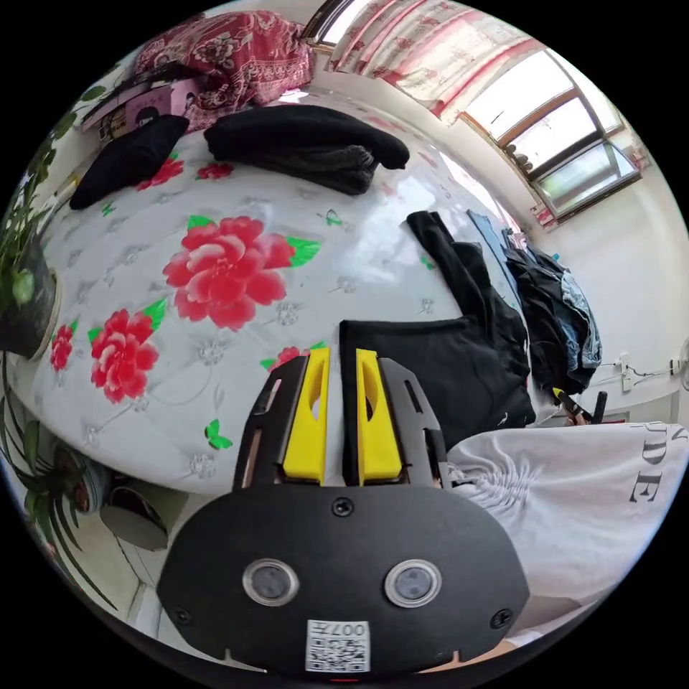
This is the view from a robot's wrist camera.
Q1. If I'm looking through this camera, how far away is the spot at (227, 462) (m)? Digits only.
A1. 0.222

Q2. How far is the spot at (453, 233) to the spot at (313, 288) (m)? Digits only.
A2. 0.641

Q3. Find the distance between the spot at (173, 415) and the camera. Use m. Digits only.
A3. 0.207

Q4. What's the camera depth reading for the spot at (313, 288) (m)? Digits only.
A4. 0.341

